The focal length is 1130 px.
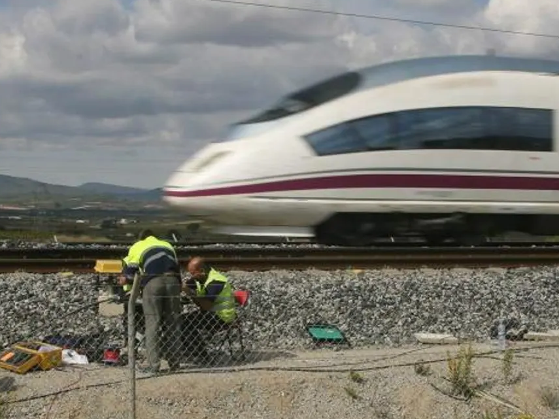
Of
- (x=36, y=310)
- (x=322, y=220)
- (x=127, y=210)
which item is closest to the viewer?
(x=36, y=310)

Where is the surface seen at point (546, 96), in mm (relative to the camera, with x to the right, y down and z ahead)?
(3792, -1608, 15996)

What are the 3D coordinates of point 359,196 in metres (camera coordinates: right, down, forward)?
(1.05, -0.17, 14.76)

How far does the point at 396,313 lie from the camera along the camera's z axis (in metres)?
12.4

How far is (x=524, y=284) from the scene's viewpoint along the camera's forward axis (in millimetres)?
13777

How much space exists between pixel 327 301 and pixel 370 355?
5.24 feet

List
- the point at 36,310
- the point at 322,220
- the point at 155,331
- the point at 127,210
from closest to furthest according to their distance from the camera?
1. the point at 155,331
2. the point at 36,310
3. the point at 322,220
4. the point at 127,210

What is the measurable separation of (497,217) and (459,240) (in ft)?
2.06

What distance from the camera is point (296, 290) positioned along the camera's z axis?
12795 mm

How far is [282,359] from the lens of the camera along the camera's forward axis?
34.9ft

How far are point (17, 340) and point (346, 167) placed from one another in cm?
518

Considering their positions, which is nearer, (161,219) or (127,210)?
(161,219)

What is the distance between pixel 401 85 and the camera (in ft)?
49.7

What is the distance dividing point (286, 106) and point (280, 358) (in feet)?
17.1

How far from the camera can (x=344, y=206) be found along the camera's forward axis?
48.3 feet

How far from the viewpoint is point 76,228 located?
2022 centimetres

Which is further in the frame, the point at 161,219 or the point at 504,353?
the point at 161,219

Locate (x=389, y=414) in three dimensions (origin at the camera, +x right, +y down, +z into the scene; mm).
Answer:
(951, 1771, 9746)

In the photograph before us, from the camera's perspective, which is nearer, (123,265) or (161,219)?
(123,265)

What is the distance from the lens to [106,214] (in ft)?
66.3

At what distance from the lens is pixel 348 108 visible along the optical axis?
14.8 meters

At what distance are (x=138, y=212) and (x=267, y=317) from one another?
19.3ft

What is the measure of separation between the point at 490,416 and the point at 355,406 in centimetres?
114
